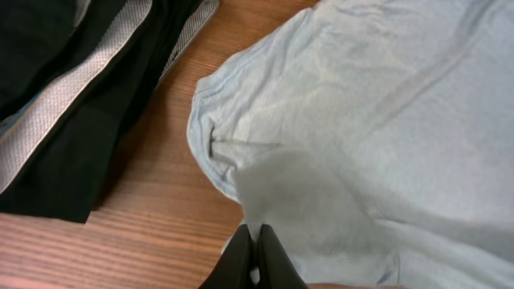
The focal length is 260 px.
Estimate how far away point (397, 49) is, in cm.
29.8
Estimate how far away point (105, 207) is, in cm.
24.2
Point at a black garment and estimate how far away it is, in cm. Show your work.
Position in the image: (54, 189)
Edges: (36, 215), (178, 36)
Apparent size = sqrt((178 - 36)**2 + (215 - 36)**2) = 228 px
Real size ~ 17.7 cm
Distance = focal length * real size / apparent size = 260 * 17.7 / 228 = 20.2 cm
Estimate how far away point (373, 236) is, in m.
0.29
